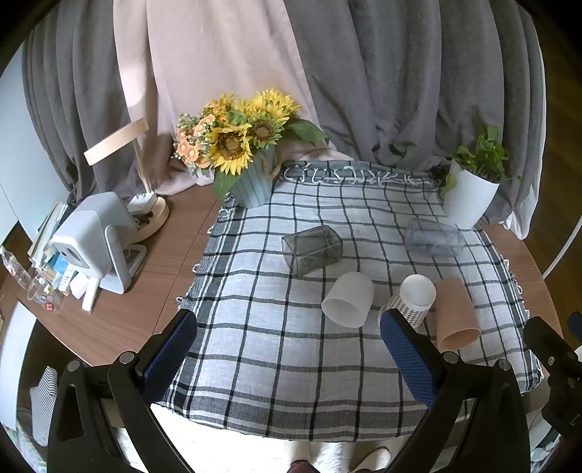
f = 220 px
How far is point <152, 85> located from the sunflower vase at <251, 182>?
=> 446 millimetres
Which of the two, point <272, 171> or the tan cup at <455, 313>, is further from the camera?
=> point <272, 171>
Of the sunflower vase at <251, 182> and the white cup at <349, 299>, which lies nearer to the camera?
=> the white cup
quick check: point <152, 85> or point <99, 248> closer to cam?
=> point <99, 248>
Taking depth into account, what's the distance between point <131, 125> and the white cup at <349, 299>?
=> 553 millimetres
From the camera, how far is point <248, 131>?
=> 334 millimetres
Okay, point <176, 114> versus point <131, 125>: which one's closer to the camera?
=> point <131, 125>
